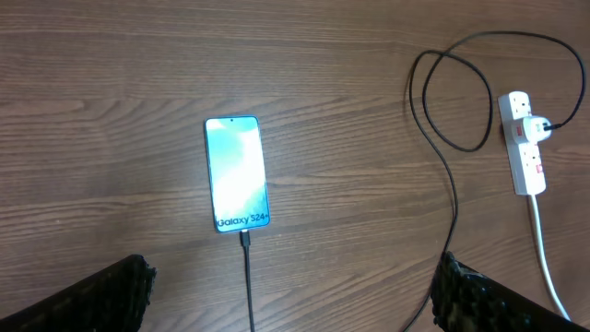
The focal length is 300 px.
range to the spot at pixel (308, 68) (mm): 476
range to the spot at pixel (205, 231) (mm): 401
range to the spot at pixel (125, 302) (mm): 84
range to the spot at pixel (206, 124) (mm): 406
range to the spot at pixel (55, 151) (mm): 354
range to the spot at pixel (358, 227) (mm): 478
